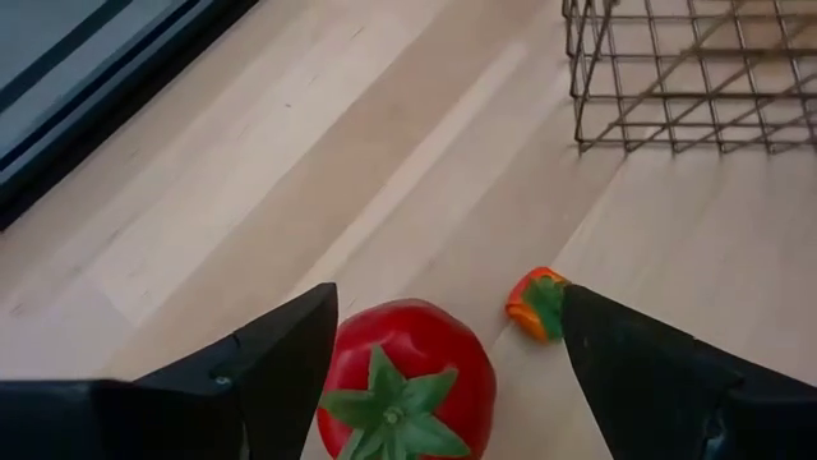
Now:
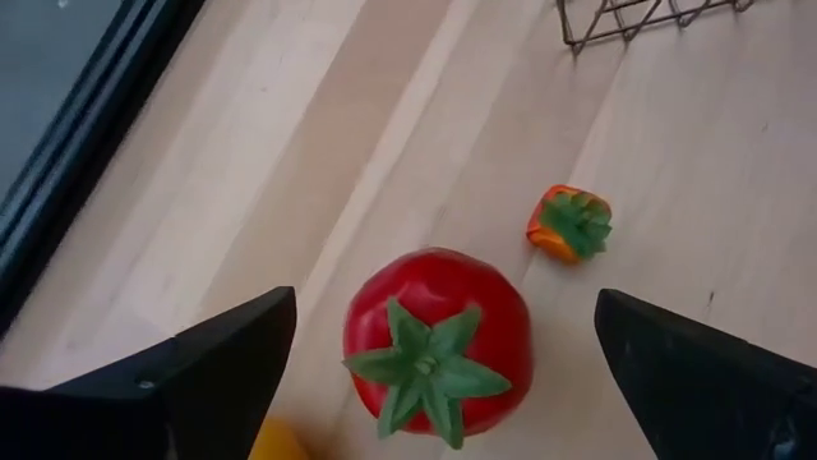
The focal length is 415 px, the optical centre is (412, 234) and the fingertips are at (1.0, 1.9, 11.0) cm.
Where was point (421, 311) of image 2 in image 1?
[402, 363]
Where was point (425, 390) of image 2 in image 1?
[388, 440]
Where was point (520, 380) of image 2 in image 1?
[477, 447]
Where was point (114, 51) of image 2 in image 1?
[148, 33]
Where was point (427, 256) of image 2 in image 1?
[415, 309]
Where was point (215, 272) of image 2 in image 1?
[193, 269]
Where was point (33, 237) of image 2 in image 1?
[12, 189]
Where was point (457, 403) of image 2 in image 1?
[415, 457]
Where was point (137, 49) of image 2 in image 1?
[173, 35]
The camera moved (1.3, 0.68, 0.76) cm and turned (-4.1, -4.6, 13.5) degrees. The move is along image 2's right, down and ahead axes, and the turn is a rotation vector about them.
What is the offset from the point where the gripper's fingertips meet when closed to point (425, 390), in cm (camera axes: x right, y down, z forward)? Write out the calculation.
Match in image 1: (388, 440)
Lens distortion: small
Corrected for the turn = (388, 440) rotated by (4.1, 4.6, -13.5) degrees = (465, 401)
Disparity in x = 465 − 425 = 40 px
Pixels from centre = 465 − 412 = 53 px
Depth = (focal length × move right − pixels from centre × move ahead) ÷ disparity = (415 × 1.3 − 53 × 0.76) ÷ 40 = (539.5 − 40.28) ÷ 40 = 499.22 ÷ 40 = 12.5 cm
Right of the camera = (x − centre x) × depth ÷ focal length = (425 − 412) × 12.5 ÷ 415 = 0.4 cm
Down from the camera = (y − centre y) × depth ÷ focal length = (390 − 234) × 12.5 ÷ 415 = 4.7 cm
Offset = (right, down, depth) − fingertips = (0.4, 4.7, 12.5) − (1.0, 1.9, 11.0) = (-0.6, 2.8, 1.5) cm
Between the fingers? no
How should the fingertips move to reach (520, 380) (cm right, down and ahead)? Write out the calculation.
Match in image 1: (477, 447)
Lens distortion: small
Corrected for the turn = (477, 447) rotated by (4.1, 4.6, -13.5) degrees = (553, 390)
Disparity in x = 553 − 520 = 33 px
Pixels from centre = 553 − 412 = 141 px
Depth = (focal length × move right − pixels from centre × move ahead) ÷ disparity = (415 × 1.3 − 141 × 0.76) ÷ 33 = (539.5 − 107.16) ÷ 33 = 432.34 ÷ 33 = 13.1 cm
Right of the camera = (x − centre x) × depth ÷ focal length = (520 − 412) × 13.1 ÷ 415 = 3.4 cm
Down from the camera = (y − centre y) × depth ÷ focal length = (380 − 234) × 13.1 ÷ 415 = 4.6 cm
Offset = (right, down, depth) − fingertips = (3.4, 4.6, 13.1) − (1.0, 1.9, 11.0) = (2.4, 2.7, 2.1) cm
Between the fingers? no
